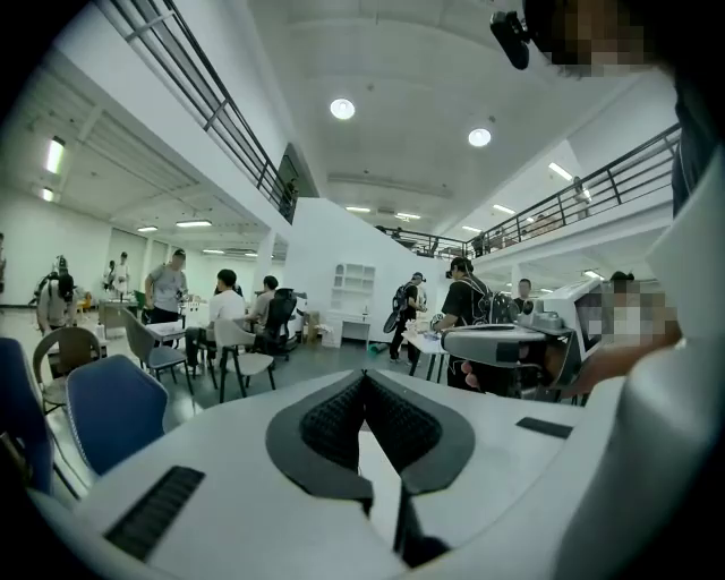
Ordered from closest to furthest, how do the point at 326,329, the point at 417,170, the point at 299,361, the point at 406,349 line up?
1. the point at 299,361
2. the point at 326,329
3. the point at 406,349
4. the point at 417,170

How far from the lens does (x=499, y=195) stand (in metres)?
5.658

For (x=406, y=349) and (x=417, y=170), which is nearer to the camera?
(x=406, y=349)

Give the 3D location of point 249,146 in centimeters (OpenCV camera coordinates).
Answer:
(-207.1, -257.5, 225.1)

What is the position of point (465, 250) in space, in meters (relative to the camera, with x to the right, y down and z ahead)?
(4.258, -1.556, 6.535)

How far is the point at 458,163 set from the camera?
16.264ft

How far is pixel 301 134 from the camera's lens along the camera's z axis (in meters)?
3.833

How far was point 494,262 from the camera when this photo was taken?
4.554 meters

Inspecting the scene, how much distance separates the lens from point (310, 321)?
3741 mm

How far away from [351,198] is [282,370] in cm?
886.7

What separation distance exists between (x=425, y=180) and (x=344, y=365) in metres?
7.521

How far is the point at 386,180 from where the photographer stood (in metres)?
6.860

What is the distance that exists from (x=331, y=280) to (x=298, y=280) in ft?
2.924

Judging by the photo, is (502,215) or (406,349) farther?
(502,215)

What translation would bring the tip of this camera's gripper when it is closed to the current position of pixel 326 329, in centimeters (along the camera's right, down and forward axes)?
(-76.0, 79.0, 329.5)

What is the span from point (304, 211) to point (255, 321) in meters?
3.590

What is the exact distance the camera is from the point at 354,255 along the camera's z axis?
4.500 meters

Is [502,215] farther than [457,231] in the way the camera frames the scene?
No

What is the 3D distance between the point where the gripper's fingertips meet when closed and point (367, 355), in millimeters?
3685

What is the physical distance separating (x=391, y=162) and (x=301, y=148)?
10.993ft

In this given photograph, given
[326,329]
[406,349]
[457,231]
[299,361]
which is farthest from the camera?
[457,231]

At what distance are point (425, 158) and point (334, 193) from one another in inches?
190.81

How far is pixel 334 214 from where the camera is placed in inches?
182.46

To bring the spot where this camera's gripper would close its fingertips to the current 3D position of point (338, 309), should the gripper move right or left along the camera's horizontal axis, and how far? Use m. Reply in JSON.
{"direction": "left", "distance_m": 0.660}

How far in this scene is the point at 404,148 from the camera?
16.070ft

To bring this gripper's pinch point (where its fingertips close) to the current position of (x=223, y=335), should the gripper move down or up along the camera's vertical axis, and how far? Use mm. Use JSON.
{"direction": "down", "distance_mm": 399}

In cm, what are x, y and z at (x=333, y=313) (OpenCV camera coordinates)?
(-70.2, 59.5, 394.3)
